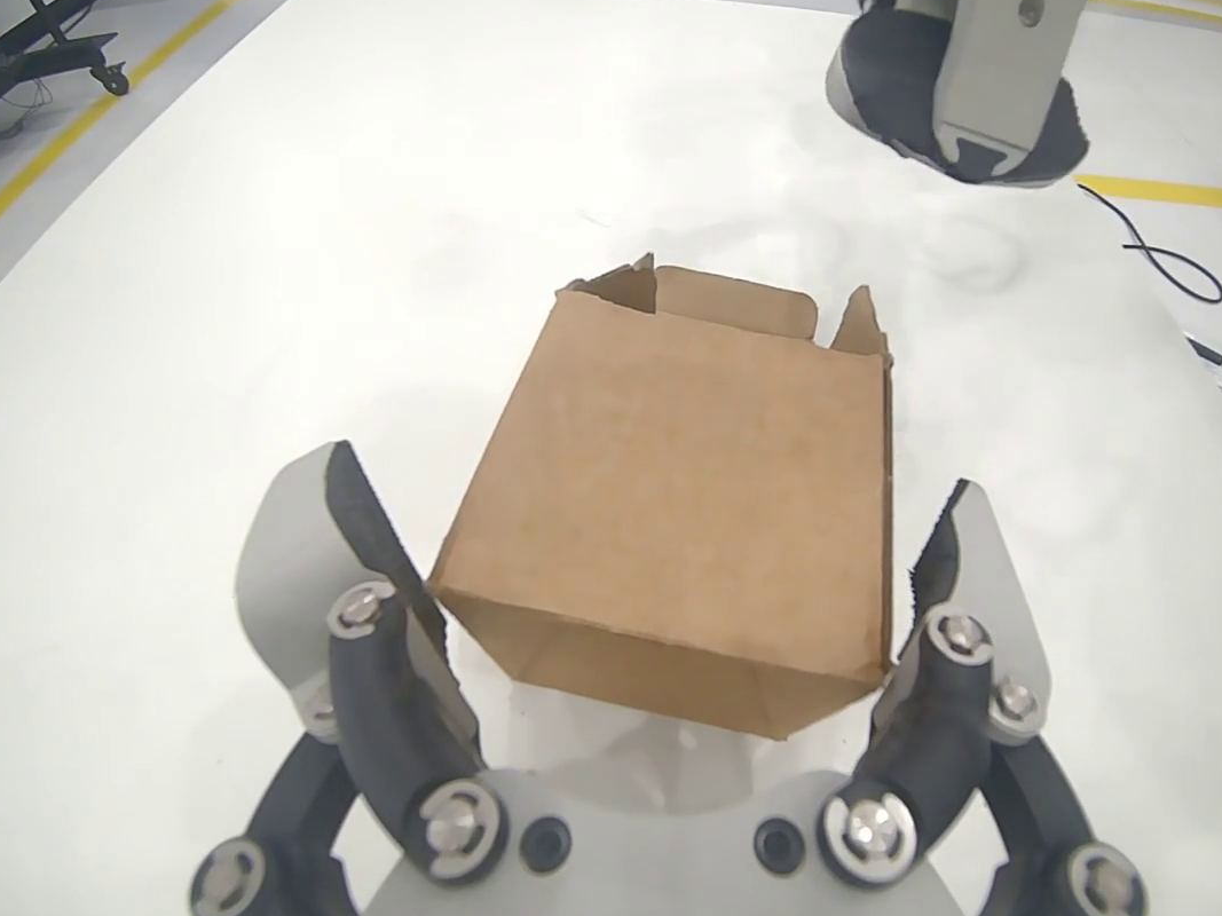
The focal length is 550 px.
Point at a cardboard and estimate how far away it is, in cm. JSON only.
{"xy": [670, 531], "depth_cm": 10.2}
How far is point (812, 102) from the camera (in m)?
0.372
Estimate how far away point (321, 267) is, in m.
0.254
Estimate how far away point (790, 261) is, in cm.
27.4
